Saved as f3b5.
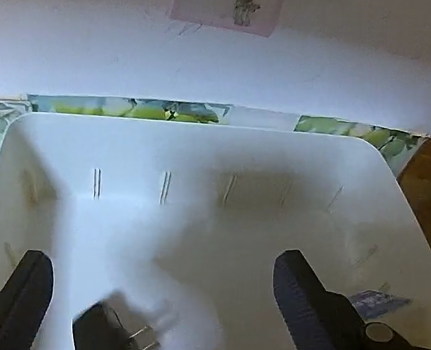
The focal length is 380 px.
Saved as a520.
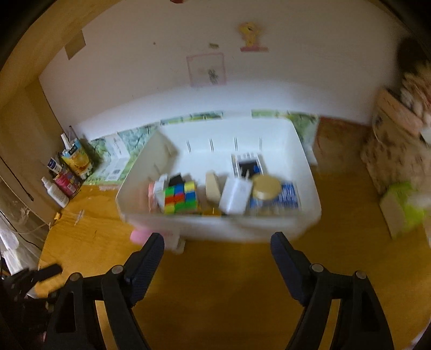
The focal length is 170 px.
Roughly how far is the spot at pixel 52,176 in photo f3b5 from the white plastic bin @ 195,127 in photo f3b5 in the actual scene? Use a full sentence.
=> The real-world distance between the spot at pixel 52,176 in photo f3b5 and the white plastic bin @ 195,127 in photo f3b5 is approximately 125 millimetres.
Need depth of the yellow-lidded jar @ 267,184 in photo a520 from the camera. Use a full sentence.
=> The distance between the lens and the yellow-lidded jar @ 267,184 in photo a520 is 258 millimetres.
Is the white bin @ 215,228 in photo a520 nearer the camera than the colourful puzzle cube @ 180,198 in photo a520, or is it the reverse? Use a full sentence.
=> Of the white bin @ 215,228 in photo a520 and the colourful puzzle cube @ 180,198 in photo a520, the lower depth value goes to the white bin.
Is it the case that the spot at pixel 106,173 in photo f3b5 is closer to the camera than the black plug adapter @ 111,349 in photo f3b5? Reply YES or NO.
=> NO.
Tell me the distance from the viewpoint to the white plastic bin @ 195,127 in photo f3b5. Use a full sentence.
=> The camera sees the white plastic bin @ 195,127 in photo f3b5 at a depth of 290 millimetres.
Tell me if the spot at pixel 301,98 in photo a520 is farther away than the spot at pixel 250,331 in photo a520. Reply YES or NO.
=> YES.
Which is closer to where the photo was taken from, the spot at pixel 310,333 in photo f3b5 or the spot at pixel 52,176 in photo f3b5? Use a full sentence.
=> Between the spot at pixel 310,333 in photo f3b5 and the spot at pixel 52,176 in photo f3b5, the one that comes first in depth is the spot at pixel 310,333 in photo f3b5.
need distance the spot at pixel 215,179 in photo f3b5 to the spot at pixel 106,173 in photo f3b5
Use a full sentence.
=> The spot at pixel 106,173 in photo f3b5 lies at a distance from the spot at pixel 215,179 in photo f3b5 of about 93 millimetres.
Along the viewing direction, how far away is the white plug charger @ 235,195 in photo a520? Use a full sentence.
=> The camera sees the white plug charger @ 235,195 in photo a520 at a depth of 242 millimetres.
